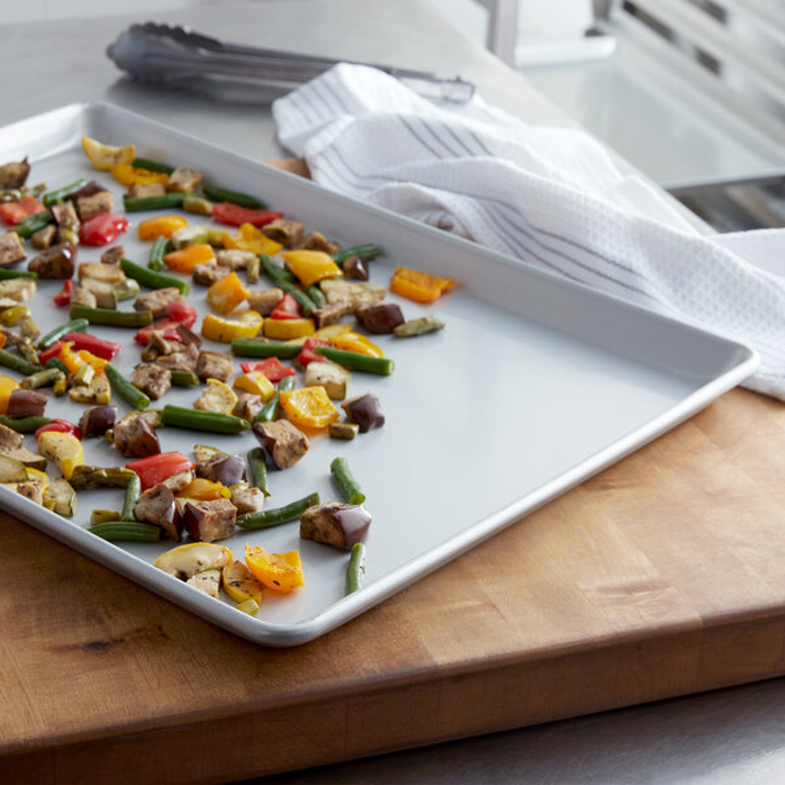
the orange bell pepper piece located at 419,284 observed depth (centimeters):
122.5
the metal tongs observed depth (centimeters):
157.7
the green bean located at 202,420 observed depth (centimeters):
107.2
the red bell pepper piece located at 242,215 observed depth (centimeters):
132.4
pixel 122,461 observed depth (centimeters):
104.4
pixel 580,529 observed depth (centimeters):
100.0
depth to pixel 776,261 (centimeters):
127.6
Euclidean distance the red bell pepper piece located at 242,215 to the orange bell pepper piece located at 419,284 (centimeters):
16.5
